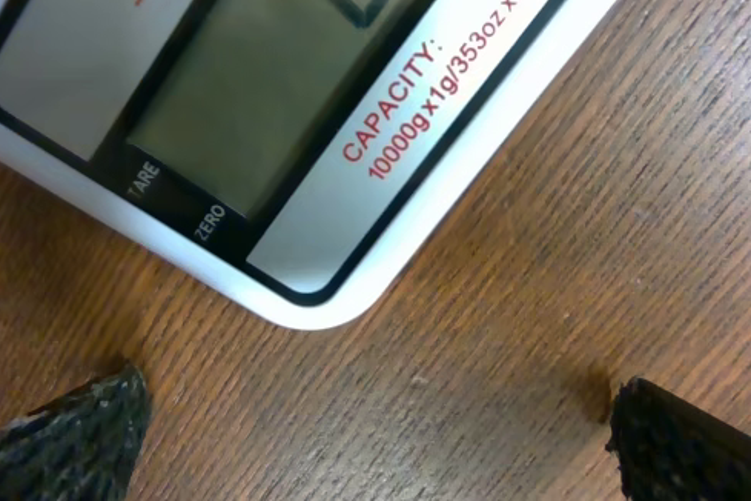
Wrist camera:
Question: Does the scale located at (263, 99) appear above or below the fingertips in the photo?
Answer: In the photo, the scale located at (263, 99) is above the fingertips.

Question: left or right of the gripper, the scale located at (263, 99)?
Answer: Left for the scale located at (263, 99).

